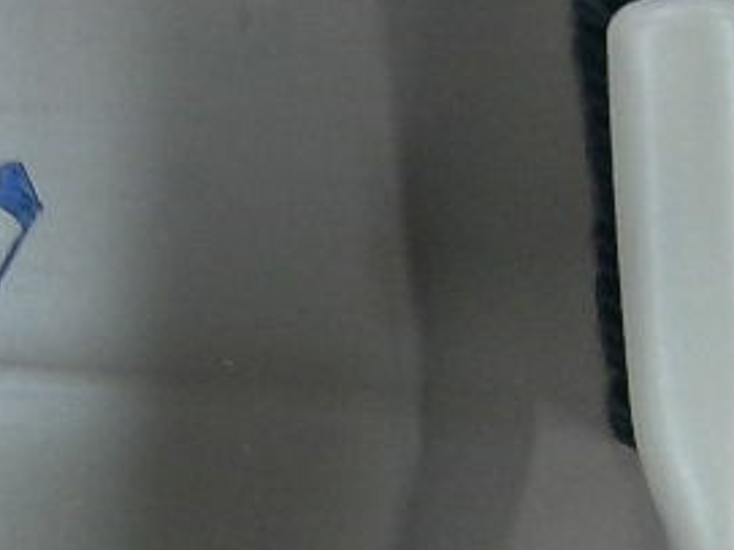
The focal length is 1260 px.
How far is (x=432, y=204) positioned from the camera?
39.8 cm

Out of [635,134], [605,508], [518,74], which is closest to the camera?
[635,134]

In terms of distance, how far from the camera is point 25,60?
1.236 feet

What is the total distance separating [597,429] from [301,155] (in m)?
0.130

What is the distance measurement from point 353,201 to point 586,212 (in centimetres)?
7.3

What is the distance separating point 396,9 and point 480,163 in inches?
2.16

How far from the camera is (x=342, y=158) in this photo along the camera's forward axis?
39.2cm

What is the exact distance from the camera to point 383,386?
1.343ft

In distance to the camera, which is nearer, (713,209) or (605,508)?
(713,209)

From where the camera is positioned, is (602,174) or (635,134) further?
(602,174)

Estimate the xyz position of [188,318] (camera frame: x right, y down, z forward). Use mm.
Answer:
(-57, 14, 399)

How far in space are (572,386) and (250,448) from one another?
0.344ft

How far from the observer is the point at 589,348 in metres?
0.412

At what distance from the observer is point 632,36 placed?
0.342 metres

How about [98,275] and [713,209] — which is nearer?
[713,209]

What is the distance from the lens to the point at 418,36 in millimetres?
386

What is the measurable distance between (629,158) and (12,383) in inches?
7.97

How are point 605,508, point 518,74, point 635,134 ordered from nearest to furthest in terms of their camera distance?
point 635,134 → point 518,74 → point 605,508

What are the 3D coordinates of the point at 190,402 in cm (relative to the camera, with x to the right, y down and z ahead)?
(-5.7, 4.1, 40.5)

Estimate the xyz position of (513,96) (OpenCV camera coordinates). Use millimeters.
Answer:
(45, -55, 393)

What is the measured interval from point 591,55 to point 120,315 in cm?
16.8

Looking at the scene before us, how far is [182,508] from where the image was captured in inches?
16.23

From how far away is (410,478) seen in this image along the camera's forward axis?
417mm
